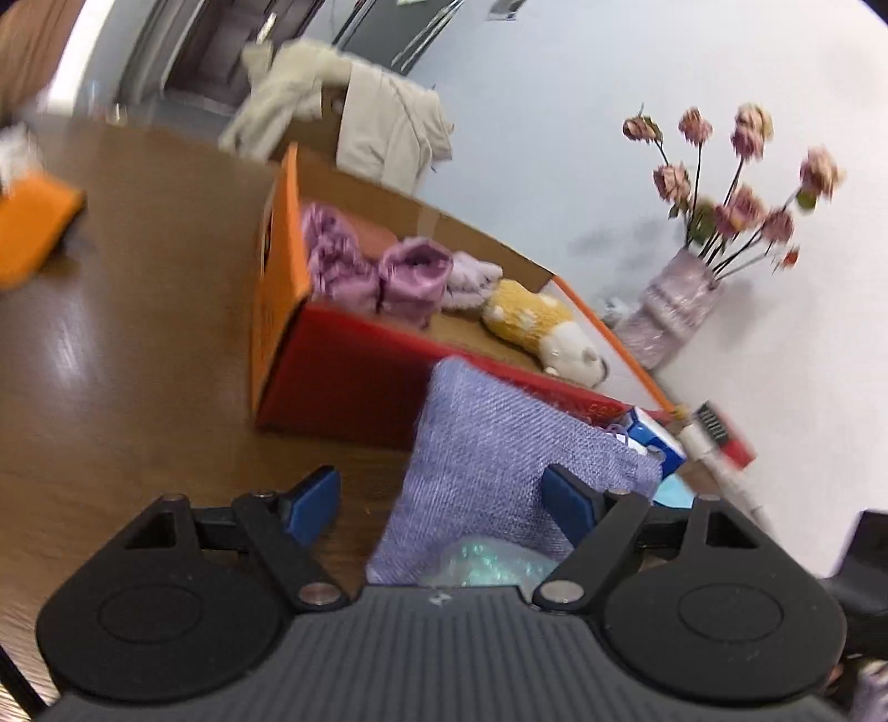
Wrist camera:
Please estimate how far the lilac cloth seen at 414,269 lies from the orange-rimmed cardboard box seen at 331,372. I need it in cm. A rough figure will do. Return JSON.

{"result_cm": 13}

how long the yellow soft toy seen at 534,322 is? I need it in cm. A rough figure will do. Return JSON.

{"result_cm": 13}

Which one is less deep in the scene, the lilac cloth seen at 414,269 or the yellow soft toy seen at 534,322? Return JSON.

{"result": "lilac cloth"}

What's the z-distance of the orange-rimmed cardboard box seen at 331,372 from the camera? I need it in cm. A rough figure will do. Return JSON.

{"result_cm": 15}

